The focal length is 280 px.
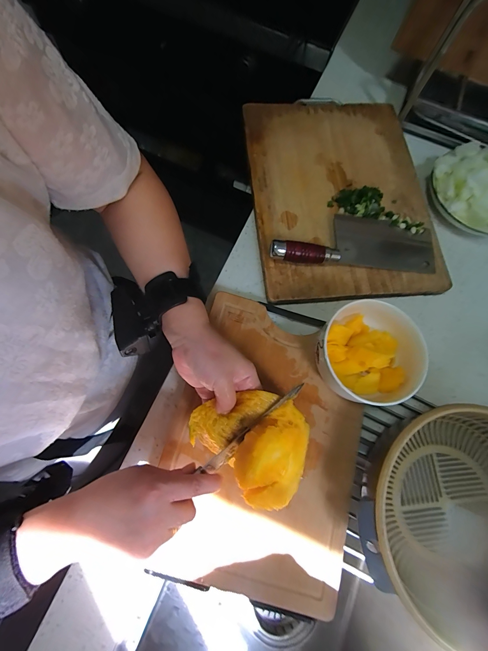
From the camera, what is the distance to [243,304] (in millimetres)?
401

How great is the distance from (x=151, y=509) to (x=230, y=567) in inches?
6.27

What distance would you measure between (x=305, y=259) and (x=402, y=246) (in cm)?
17.0

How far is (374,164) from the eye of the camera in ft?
1.66

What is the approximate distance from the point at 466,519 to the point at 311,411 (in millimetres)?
225

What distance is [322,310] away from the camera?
0.43 metres

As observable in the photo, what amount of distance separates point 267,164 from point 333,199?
133mm

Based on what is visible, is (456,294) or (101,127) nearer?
(101,127)

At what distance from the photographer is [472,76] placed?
53.0 centimetres

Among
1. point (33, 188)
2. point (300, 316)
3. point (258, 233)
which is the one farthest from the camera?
point (258, 233)

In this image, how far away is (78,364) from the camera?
259 millimetres

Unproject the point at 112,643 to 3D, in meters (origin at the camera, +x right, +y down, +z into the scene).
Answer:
(-0.148, 0.357, 0.312)

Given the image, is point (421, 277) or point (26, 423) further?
point (421, 277)

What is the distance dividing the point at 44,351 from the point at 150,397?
0.50 m

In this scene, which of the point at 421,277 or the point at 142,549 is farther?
the point at 421,277

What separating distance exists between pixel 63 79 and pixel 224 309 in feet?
0.89

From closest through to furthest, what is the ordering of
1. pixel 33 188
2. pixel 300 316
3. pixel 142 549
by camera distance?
pixel 33 188 < pixel 142 549 < pixel 300 316

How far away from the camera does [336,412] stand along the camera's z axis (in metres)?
0.37

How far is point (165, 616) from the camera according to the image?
0.48 m

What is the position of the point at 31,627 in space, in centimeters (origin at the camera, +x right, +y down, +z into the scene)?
(-37.1, 52.6, 48.3)

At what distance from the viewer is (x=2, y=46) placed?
0.15m

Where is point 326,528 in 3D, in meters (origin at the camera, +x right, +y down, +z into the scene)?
(0.098, 0.241, 0.330)

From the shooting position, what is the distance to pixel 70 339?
0.753 ft
